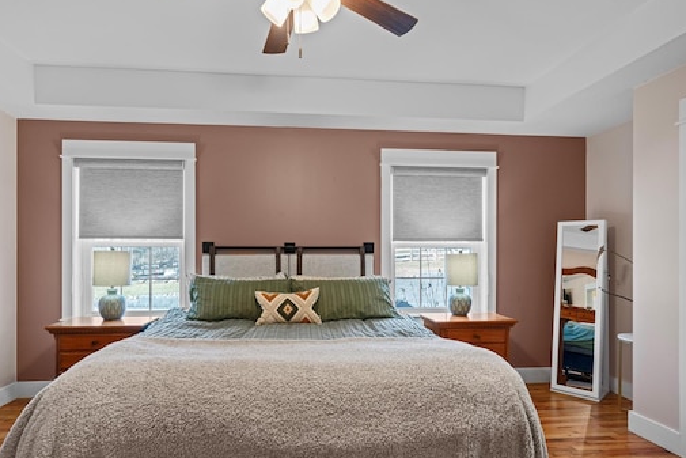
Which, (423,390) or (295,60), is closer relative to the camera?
(423,390)

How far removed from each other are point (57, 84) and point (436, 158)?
335 centimetres

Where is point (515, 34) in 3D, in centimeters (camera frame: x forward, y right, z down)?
(329, 116, -131)

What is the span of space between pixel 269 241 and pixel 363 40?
195 cm

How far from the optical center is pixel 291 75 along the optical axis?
3954mm

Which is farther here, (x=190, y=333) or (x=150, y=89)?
(x=150, y=89)

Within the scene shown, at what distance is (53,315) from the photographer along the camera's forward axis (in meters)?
4.09

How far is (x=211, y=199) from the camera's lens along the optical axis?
431 centimetres

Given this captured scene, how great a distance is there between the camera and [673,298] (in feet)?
10.5

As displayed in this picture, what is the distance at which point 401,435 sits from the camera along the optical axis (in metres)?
1.79

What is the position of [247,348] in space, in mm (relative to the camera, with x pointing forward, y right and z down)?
(2297, -478, 599)

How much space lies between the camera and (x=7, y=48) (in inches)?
131

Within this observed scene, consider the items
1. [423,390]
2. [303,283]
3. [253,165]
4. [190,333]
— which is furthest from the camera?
[253,165]

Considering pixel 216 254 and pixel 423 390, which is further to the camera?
pixel 216 254

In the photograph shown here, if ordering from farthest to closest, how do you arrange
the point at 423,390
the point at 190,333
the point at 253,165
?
the point at 253,165 > the point at 190,333 > the point at 423,390

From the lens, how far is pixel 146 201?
4.20m

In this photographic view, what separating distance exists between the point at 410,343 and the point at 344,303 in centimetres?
102

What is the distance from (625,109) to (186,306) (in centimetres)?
414

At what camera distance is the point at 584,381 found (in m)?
4.33

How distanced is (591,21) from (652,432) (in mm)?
2793

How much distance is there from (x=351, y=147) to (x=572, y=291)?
8.18 ft

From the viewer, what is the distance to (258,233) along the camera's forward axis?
437 centimetres

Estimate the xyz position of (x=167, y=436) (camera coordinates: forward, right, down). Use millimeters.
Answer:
(1635, -636, 753)
